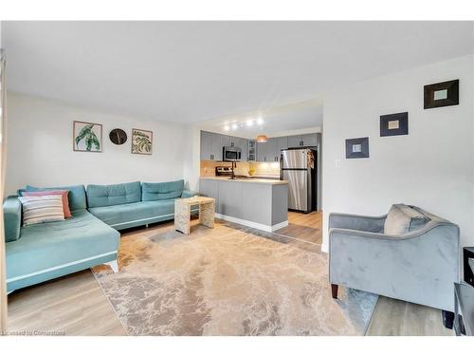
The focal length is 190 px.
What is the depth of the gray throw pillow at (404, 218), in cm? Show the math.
Edge pixels: (385, 217), (424, 217)
Physical size ≈ 33.5 cm
Size in the image = 424 − 385 = 39 px
Distance from the camera = focal length × physical size / size in the image = 190 × 33.5 / 39 = 163.2 cm
